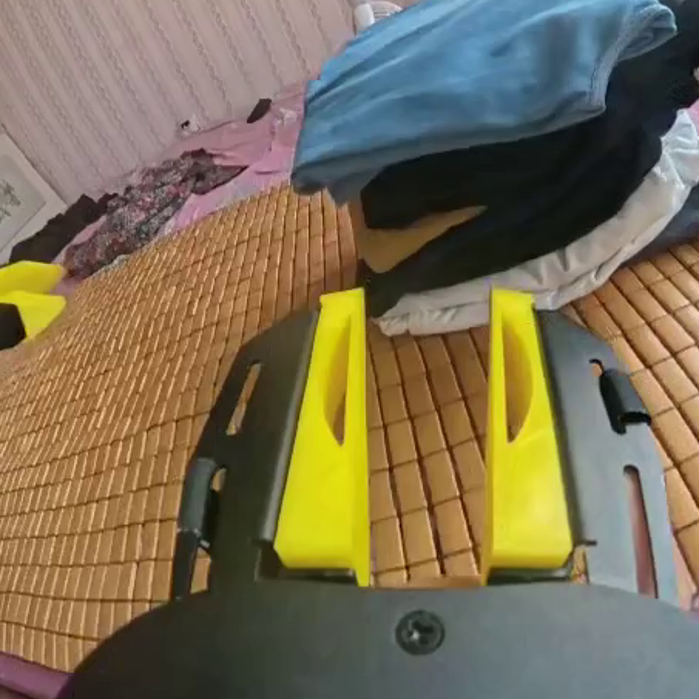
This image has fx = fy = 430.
### How much farther from the viewer is the spot at (84, 0) than the spot at (380, 474)?
It's 99.1 cm deeper.

### Which one is closer up, the spot at (513, 263) or the spot at (119, 267)?
The spot at (513, 263) is nearer.

### For this photo, is the spot at (235, 50) or the spot at (128, 571) closer to the camera?
The spot at (128, 571) is closest.

### Give me the range from the camera to the spot at (139, 111).
Looks like 172.9 cm.

